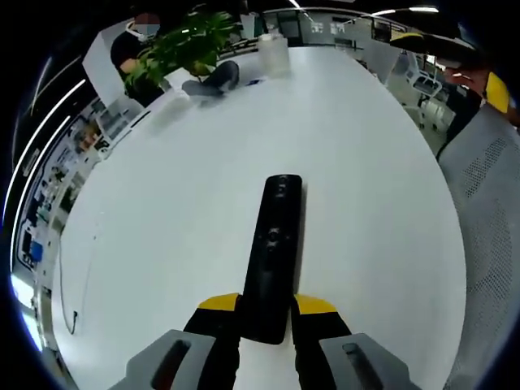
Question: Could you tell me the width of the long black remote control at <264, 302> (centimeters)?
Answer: About 3.4 cm

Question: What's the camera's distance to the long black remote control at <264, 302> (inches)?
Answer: About 4.1 in

